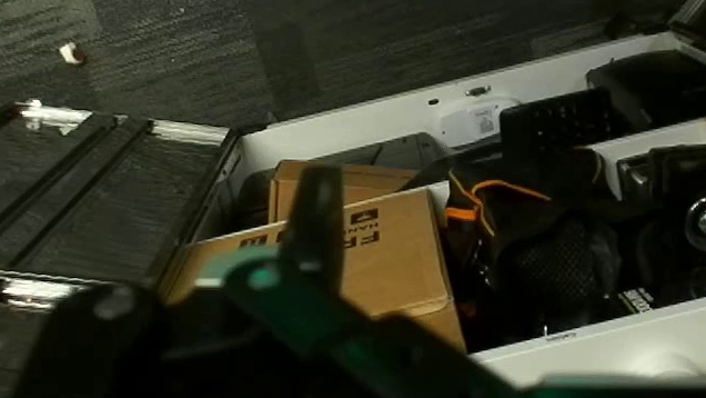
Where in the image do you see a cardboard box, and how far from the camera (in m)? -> 397,254, 0.912 m
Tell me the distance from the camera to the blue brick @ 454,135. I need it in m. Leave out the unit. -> no blue brick in view
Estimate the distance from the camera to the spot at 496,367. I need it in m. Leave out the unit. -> 0.696
